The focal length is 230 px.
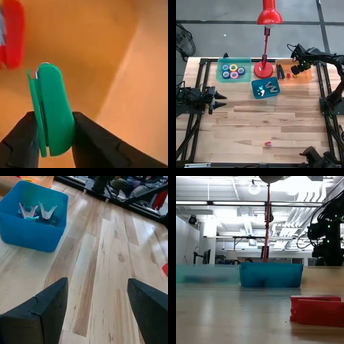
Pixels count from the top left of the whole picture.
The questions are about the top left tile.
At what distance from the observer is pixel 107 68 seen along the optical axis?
16.0 centimetres

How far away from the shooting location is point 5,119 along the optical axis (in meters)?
0.144

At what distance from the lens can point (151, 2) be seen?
0.511 feet

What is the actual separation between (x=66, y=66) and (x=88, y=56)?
0.052 feet

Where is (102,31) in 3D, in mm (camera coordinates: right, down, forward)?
(11, -34, 153)

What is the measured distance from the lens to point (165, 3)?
0.158 metres

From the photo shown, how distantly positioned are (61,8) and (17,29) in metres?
0.032

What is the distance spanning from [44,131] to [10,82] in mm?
59

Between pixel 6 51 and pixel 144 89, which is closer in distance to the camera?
pixel 6 51

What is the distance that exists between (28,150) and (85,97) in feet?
0.311

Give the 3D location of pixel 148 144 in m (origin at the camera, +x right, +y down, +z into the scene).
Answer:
(0.048, 0.046, 0.187)

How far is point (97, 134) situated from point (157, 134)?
117 millimetres

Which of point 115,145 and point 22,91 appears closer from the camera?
point 115,145

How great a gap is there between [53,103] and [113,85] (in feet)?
0.254

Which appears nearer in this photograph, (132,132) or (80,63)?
(80,63)

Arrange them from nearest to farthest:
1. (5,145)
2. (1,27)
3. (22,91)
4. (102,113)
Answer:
1. (5,145)
2. (1,27)
3. (22,91)
4. (102,113)

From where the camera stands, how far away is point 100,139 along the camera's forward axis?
0.079 m

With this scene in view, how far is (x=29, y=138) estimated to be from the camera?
7.6 centimetres

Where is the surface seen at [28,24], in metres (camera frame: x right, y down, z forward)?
(-0.034, -0.037, 0.135)

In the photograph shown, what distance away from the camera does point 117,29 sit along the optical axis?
156 millimetres

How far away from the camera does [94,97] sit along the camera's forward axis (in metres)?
0.162

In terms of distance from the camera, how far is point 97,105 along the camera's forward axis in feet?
0.540

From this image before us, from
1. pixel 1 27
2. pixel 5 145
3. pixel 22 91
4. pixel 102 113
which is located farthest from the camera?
pixel 102 113
